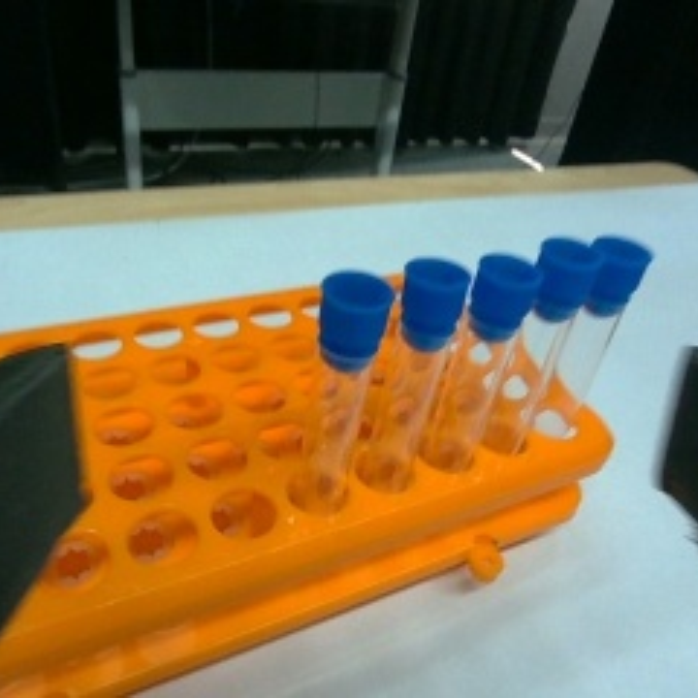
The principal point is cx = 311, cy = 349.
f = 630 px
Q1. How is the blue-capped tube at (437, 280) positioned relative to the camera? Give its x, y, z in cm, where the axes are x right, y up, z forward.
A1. [3.1, 1.7, 15.5]

